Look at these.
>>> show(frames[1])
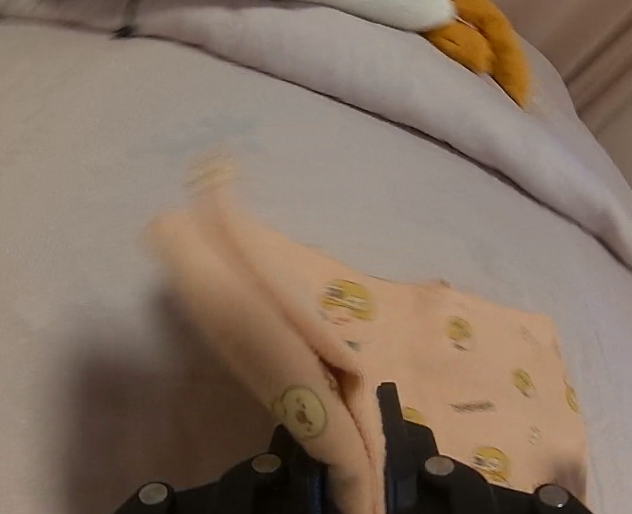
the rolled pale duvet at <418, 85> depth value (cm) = 37.3
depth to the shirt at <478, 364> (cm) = 24.8
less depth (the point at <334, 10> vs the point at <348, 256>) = point at <348, 256>
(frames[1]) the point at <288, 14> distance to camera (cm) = 32.6
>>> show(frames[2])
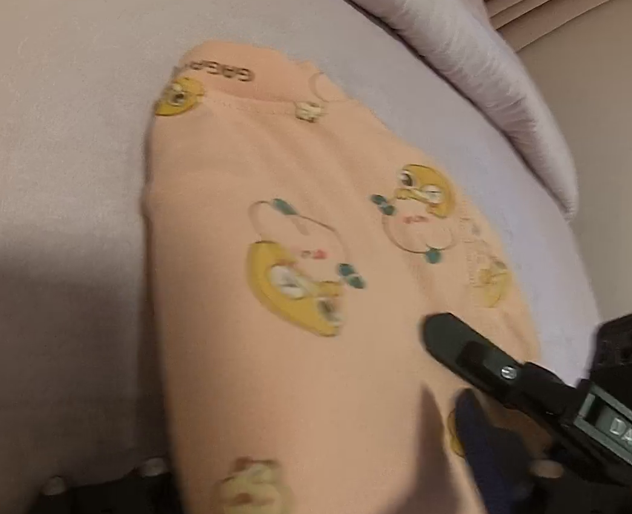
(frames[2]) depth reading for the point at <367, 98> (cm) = 23.3
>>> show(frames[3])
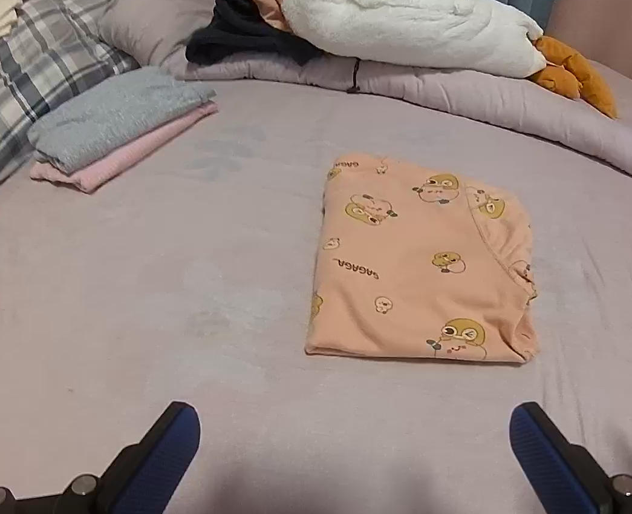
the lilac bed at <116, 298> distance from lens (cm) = 27.1
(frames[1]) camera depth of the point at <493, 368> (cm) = 25.3
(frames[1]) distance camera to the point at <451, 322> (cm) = 26.1
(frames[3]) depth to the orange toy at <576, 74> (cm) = 61.5
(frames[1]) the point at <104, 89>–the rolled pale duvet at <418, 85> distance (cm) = 31.1
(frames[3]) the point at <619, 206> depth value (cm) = 42.7
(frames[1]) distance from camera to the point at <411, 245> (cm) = 29.0
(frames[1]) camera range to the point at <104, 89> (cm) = 25.2
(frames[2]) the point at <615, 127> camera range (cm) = 92.9
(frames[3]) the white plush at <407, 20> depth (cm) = 48.5
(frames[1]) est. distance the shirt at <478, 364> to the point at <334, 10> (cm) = 37.2
